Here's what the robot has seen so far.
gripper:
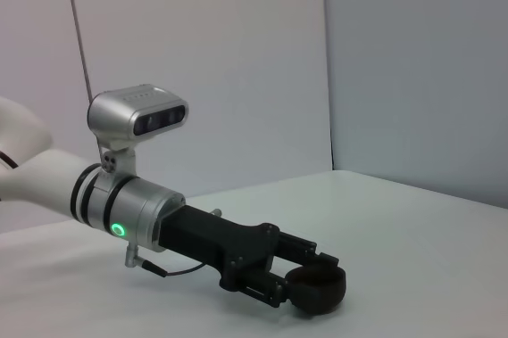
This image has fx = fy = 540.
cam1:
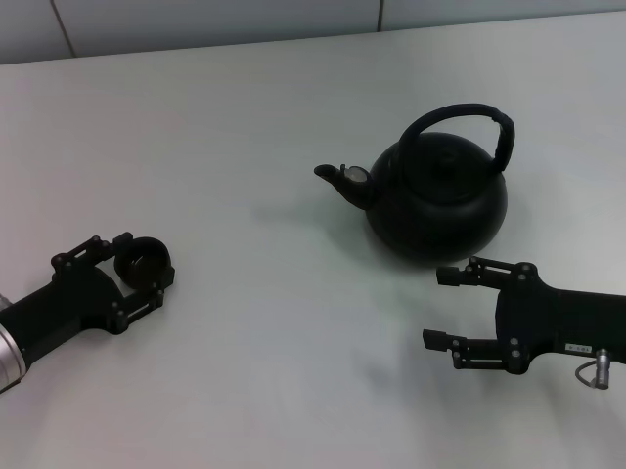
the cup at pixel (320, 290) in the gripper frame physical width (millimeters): 47
